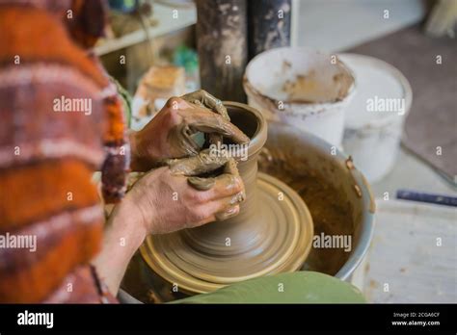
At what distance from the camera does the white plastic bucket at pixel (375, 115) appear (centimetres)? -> About 183.6 centimetres.
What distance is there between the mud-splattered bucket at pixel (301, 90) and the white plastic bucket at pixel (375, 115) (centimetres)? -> Estimated: 18.7 centimetres.
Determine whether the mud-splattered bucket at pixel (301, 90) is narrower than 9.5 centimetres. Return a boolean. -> False
